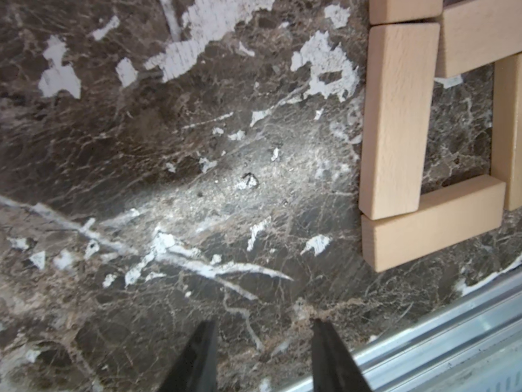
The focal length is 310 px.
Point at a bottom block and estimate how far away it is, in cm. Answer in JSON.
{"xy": [460, 210], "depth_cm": 18.4}
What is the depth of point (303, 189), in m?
0.164
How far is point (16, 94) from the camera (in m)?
0.118
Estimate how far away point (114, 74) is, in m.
0.124
